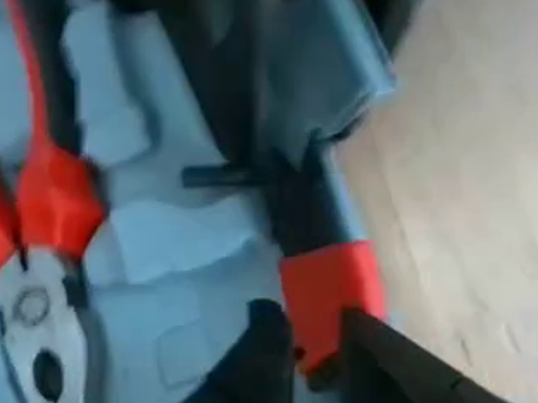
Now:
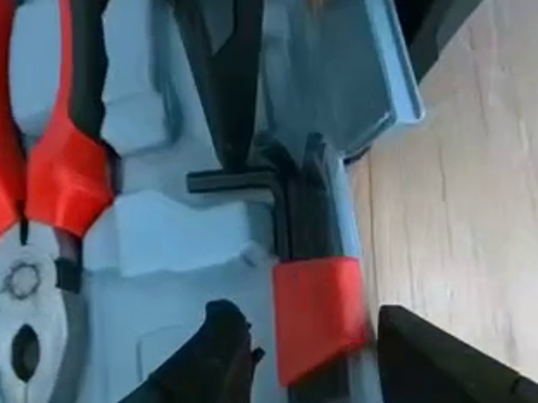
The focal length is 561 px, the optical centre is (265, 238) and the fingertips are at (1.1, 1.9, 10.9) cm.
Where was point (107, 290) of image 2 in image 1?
[116, 299]
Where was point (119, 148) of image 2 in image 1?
[104, 163]
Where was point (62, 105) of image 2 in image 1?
[41, 131]
